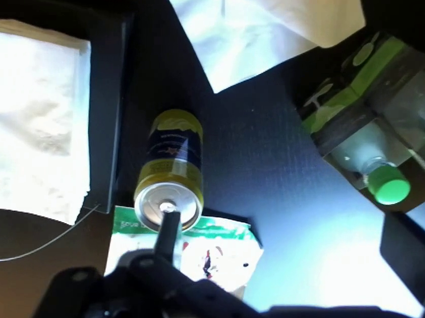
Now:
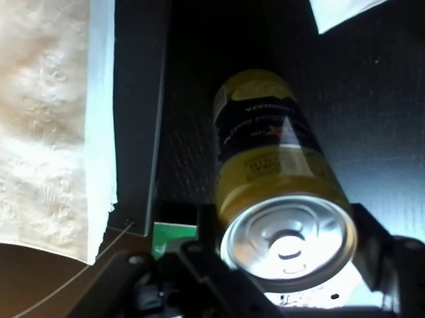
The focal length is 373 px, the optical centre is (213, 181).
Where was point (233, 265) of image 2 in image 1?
[143, 220]
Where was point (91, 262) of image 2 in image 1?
[73, 224]
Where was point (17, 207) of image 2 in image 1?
[30, 190]
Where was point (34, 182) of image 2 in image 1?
[41, 176]
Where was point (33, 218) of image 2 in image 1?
[39, 196]
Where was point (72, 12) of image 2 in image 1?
[65, 93]
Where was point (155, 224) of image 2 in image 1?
[115, 207]
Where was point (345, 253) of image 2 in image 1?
[196, 216]
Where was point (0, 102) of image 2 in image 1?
[26, 133]
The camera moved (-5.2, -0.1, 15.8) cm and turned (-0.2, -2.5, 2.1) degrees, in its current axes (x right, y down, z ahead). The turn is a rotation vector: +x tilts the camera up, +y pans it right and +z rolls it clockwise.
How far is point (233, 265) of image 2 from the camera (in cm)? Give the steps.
In image 1: (143, 220)
Lens distortion: small
Without the rotation = (143, 220) rotated by (0.2, 2.5, -2.1) degrees = (161, 221)
Shift in x = 161 - 233 = -72 px
Pixels from centre = 161 - 213 = -52 px
Depth = (focal length × move right - pixels from centre × move ahead) / shift = (373 × (-5.2) - (-52) × 15.8) / (-72) = (-1939.6 - (-821.6)) / (-72) = -1118 / (-72) = 15.5 cm
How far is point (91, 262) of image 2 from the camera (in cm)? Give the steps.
In image 1: (73, 224)
Lens distortion: small
Without the rotation = (73, 224) rotated by (0.2, 2.5, -2.1) degrees = (93, 227)
Shift in y = 227 - 262 = -35 px
Pixels from centre = 227 - 181 = 46 px
Depth = (focal length × move down - pixels from centre × move ahead) / shift = (373 × (-0.1) - 46 × 15.8) / (-35) = (-37.3 - 726.8) / (-35) = -764.1 / (-35) = 21.8 cm
